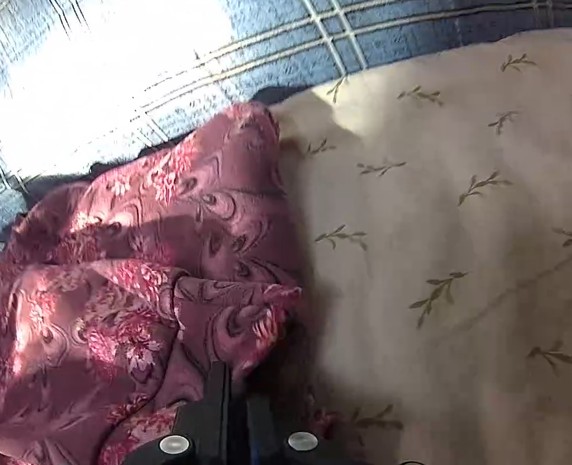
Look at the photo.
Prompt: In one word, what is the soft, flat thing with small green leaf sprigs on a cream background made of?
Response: Fabric

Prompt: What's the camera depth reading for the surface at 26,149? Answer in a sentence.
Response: The estimated depth of the surface at 26,149 from the camera is 261 mm.

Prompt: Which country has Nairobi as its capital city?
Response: Nairobi is the capital city of Kenya.

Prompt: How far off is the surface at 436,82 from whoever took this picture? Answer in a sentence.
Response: Along the camera's viewing axis, the surface at 436,82 is 182 mm out.

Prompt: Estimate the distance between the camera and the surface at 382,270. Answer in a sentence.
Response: The depth of the surface at 382,270 is 132 mm.

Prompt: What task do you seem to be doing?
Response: Folding or moving cloth

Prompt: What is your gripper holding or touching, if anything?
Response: My gripper appears to be touching the edge of a purple-pink floral cloth.

